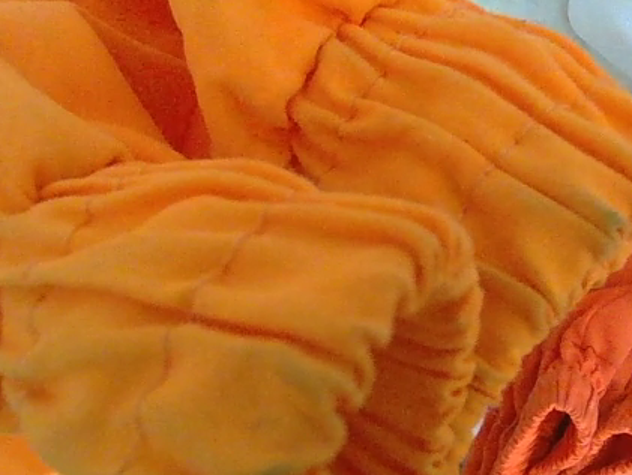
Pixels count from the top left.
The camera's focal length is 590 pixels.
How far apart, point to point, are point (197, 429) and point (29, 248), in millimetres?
roughly 31mm
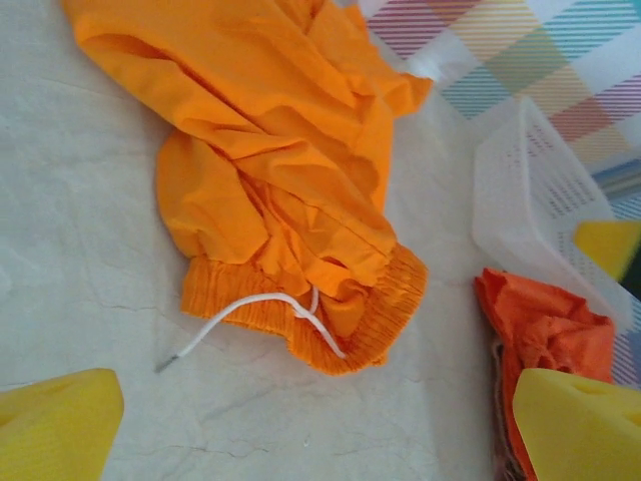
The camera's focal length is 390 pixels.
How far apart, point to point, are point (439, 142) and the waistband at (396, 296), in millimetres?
roughly 360mm
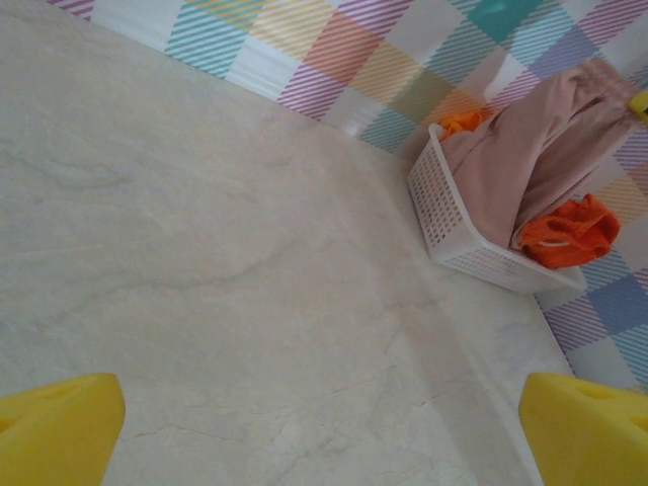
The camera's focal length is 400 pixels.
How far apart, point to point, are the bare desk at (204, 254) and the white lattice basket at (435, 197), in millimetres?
roughly 389mm
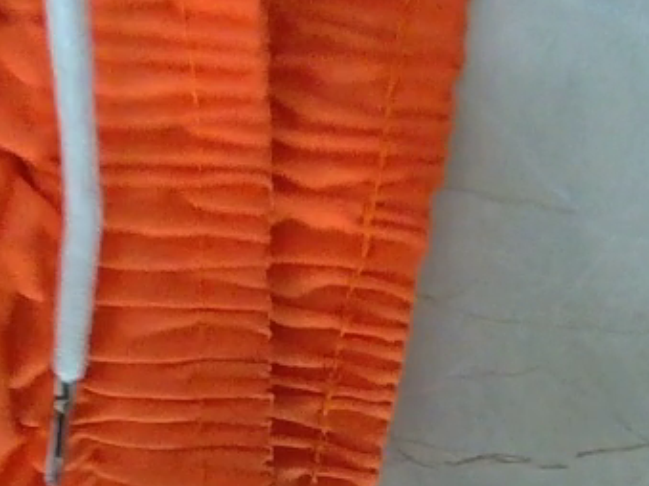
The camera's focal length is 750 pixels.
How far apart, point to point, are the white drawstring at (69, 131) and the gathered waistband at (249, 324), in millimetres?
roughly 35mm
